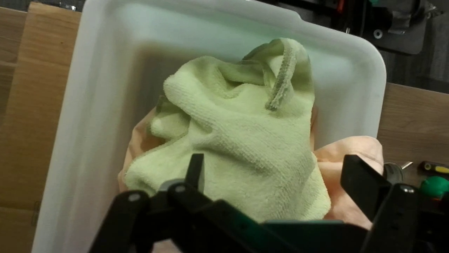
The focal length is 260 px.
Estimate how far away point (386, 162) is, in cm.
64.7
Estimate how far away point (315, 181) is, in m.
0.23
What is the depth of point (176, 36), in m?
0.28
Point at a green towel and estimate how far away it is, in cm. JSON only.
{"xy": [233, 116], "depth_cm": 21.0}
